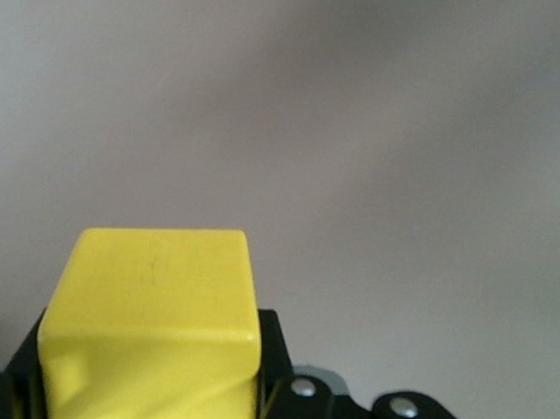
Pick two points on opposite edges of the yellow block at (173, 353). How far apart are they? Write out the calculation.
Real size: about 4.9 cm
Edges: (40, 353), (259, 353)
Size in pixels = 259 - 40 = 219 px
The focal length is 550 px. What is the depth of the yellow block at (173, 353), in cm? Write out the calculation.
Depth = focal length * real size / size in pixels = 550 * 4.9 / 219 = 12.3 cm
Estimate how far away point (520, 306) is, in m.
0.548
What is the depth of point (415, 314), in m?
0.538
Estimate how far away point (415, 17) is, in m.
0.449
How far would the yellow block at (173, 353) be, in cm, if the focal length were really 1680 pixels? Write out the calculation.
Depth = focal length * real size / size in pixels = 1680 * 4.9 / 219 = 37.6 cm
